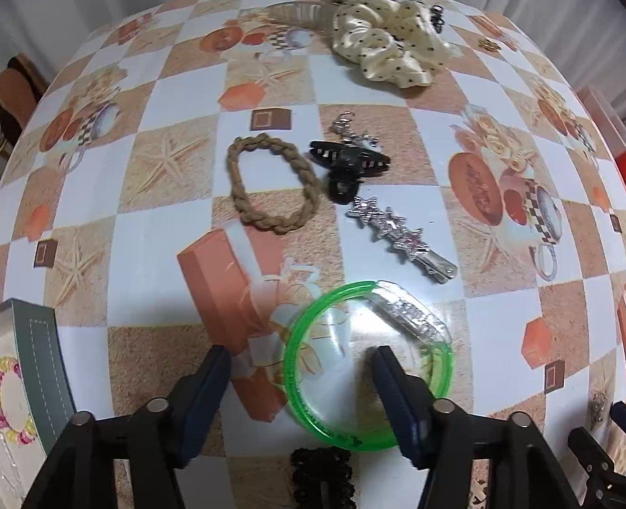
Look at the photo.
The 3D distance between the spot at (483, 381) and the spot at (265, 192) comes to 15.6 cm.
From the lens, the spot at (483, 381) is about 11.9 cm away.
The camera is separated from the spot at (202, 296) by 12.7 cm.
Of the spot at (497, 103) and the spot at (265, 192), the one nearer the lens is the spot at (265, 192).
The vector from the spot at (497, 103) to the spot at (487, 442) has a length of 26.0 cm.
